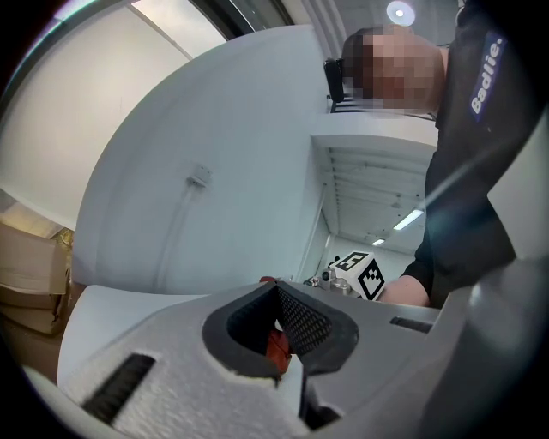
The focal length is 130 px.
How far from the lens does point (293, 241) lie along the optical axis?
147.0cm

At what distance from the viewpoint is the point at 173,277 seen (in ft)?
1.47

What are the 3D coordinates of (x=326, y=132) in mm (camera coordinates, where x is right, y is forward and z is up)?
(559, 1219, 943)

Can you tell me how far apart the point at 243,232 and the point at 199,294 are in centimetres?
42.5

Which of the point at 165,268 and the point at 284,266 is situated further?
the point at 284,266

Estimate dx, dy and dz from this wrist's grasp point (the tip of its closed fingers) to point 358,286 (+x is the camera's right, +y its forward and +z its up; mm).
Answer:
(117, 51, -50)

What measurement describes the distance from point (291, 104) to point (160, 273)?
4.808 feet

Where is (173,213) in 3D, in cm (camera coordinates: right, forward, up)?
(-39.4, 42.7, 1.6)

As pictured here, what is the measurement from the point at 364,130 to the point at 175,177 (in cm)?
159.8

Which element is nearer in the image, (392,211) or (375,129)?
(375,129)

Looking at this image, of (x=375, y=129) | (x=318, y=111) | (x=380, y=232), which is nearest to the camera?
(x=375, y=129)

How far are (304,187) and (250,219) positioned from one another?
2.868ft

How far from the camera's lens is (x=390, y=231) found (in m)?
2.81

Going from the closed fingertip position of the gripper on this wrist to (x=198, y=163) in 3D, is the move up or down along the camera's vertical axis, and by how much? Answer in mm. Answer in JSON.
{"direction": "up", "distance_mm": 281}

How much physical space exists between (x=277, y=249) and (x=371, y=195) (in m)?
2.13

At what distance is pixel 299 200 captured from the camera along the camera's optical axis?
4.576 feet

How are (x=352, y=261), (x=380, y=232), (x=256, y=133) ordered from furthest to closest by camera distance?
(x=380, y=232)
(x=256, y=133)
(x=352, y=261)

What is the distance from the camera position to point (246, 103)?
576mm

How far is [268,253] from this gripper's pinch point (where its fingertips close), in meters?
0.98

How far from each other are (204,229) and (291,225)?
0.91 metres

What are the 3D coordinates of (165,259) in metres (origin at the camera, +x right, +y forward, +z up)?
(-0.440, 0.417, -0.167)

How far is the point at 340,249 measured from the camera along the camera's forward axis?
4.32m

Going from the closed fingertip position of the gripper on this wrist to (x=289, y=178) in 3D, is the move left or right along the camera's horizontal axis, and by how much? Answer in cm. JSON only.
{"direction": "right", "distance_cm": 11.7}

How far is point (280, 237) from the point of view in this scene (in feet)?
3.86

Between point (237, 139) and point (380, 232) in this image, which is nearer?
point (237, 139)

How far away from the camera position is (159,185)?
36.3 centimetres

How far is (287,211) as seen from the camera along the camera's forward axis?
1.21 m
